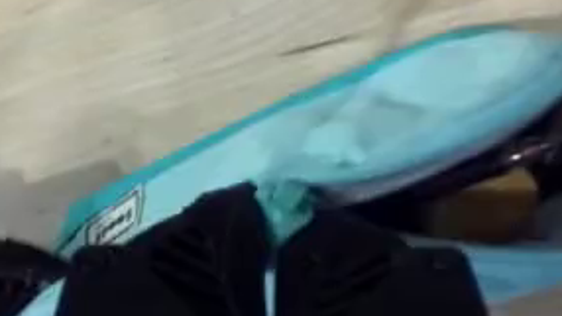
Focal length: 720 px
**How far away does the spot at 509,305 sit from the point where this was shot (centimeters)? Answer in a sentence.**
Measured from the camera, the spot at 509,305 is 28 centimeters away.

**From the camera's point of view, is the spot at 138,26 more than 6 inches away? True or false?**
true

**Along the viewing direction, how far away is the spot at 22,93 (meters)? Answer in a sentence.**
Looking through the camera, the spot at 22,93 is about 0.35 meters away.

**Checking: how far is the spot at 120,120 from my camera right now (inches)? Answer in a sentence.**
The camera is separated from the spot at 120,120 by 13 inches.

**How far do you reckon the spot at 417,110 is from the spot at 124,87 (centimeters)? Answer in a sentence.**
The spot at 417,110 and the spot at 124,87 sit about 16 centimeters from each other.

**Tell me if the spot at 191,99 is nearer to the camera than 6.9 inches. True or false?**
false

